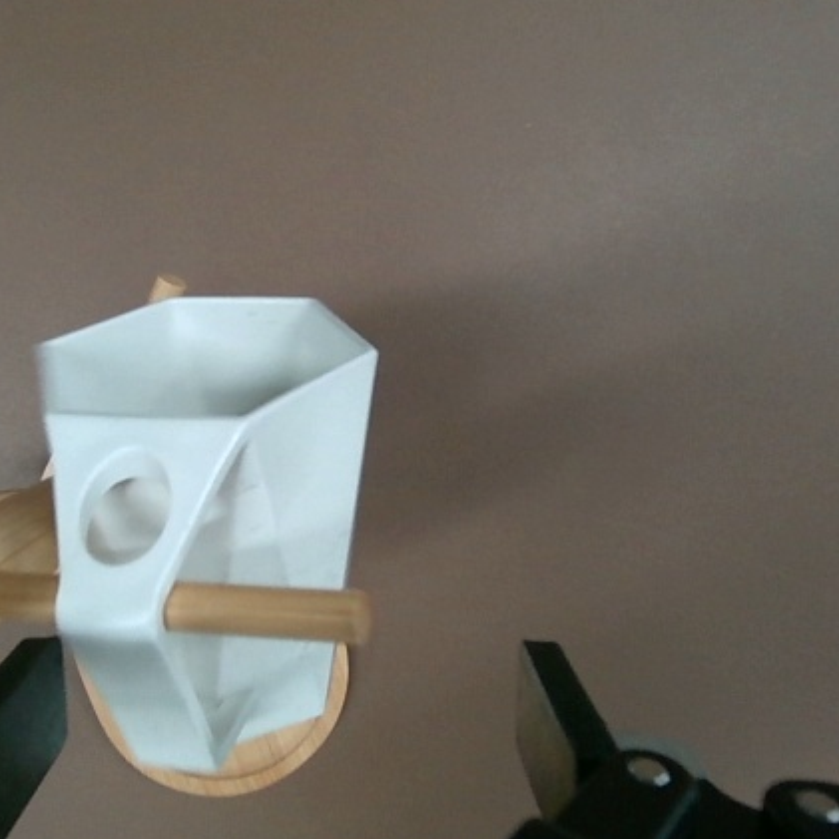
Prompt: Tell me how far the end effector's fingertips are from the cup seen at <274, 447>.
(A) 1.1 cm
(B) 2.4 cm
(C) 5.2 cm
Response: (C) 5.2 cm

